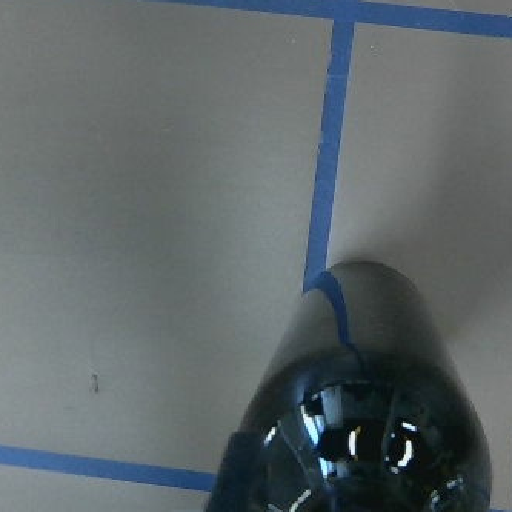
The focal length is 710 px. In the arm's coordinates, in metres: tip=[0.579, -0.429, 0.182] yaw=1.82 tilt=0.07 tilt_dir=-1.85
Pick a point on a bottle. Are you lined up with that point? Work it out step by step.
Bottle: pixel (359, 403)
Where the gripper would land: (390, 424)
Gap right in the picture ≈ -0.008 m
Gap up in the picture ≈ 0.004 m
Picture right, in the arm's axes = (cos(yaw), sin(yaw)) = (cos(1.82), sin(1.82)) = (-0.247, 0.969)
Picture up, in the arm's axes = (-sin(yaw), cos(yaw)) = (-0.969, -0.247)
Move = gap right × picture right + gap up × picture up = -0.008 × (-0.247, 0.969) + 0.004 × (-0.969, -0.247) = (-0.002, -0.009) m
Target = tip + move = (0.579, -0.429) + (-0.002, -0.009) = (0.577, -0.438) m
Distance to move = √((-0.002)² + (-0.009)²) = 0.009 m
Lined up (within 0.02 m)? 0.009 < 0.02, so yes
